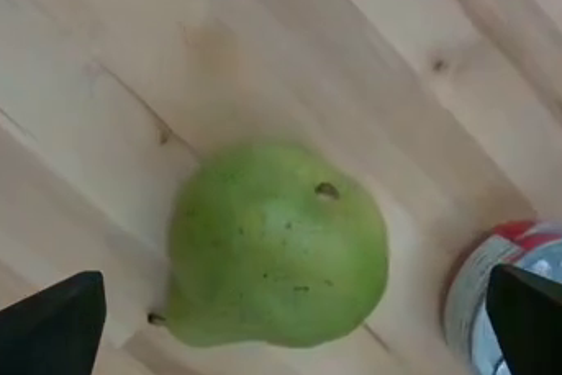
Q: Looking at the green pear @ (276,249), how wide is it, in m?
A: 0.079
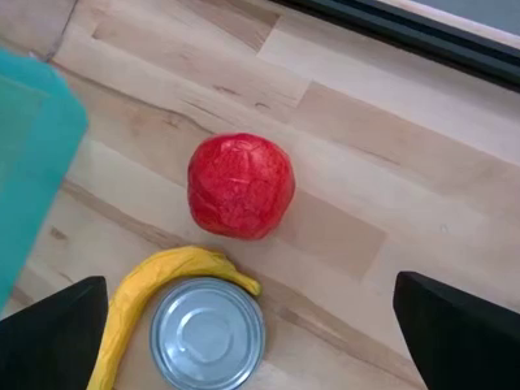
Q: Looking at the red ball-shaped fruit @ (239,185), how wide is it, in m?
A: 0.073
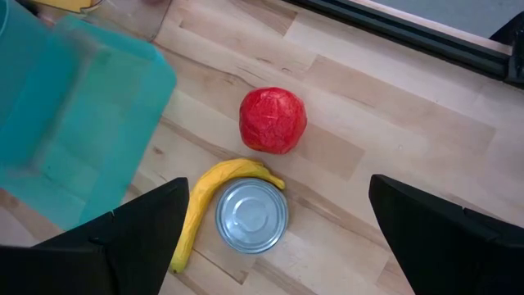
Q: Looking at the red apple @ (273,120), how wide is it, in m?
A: 0.073
